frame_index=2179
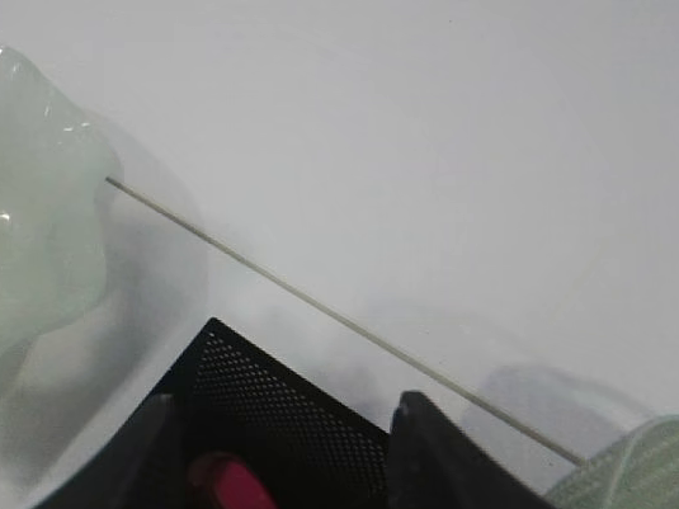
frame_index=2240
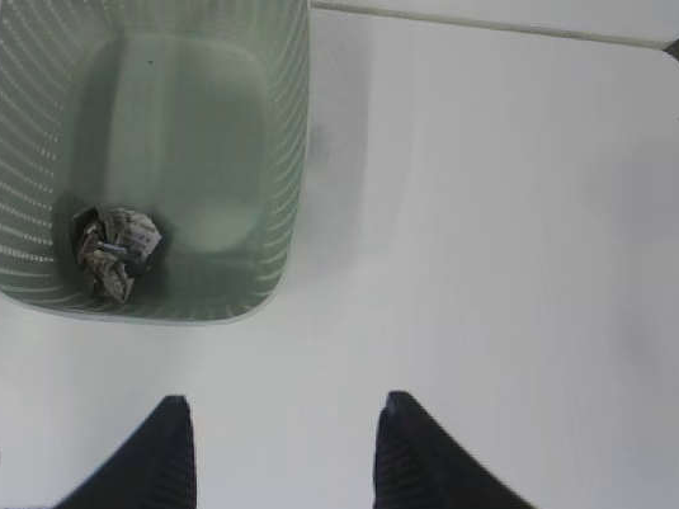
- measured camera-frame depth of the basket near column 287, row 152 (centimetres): 36.7
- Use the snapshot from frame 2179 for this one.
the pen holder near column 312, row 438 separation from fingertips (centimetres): 7.0
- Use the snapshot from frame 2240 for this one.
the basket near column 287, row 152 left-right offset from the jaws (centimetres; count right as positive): 0.7
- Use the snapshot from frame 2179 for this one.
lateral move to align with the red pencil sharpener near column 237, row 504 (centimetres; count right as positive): -1.5
